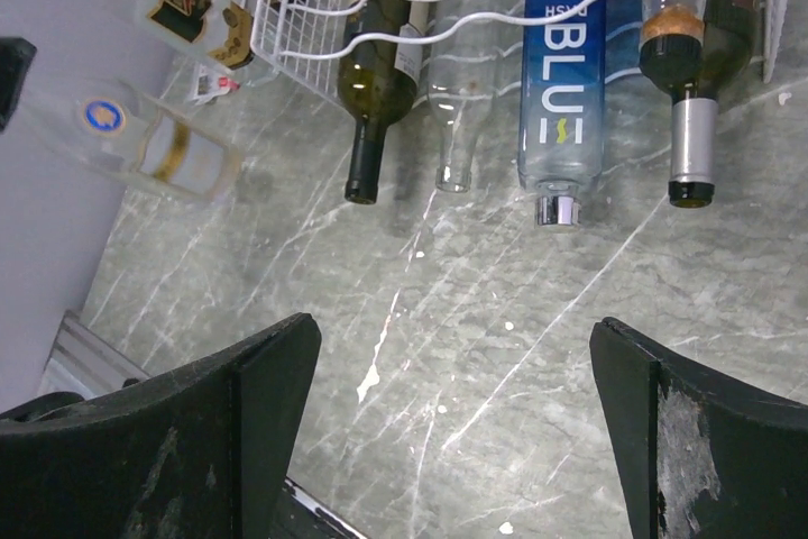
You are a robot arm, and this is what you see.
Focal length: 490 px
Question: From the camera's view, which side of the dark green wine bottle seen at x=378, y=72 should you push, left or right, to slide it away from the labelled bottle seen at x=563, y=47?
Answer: right

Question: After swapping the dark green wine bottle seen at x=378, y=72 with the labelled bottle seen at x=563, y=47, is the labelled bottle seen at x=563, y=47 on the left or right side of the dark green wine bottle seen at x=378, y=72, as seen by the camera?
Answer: left

